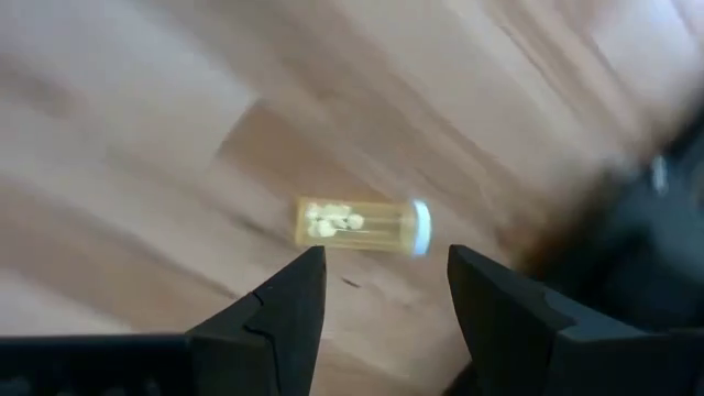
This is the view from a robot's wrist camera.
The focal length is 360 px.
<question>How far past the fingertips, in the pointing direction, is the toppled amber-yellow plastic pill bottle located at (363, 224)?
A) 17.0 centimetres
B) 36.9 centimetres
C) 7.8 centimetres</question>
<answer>C) 7.8 centimetres</answer>
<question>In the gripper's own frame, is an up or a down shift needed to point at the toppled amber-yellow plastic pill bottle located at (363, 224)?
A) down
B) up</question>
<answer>A) down</answer>
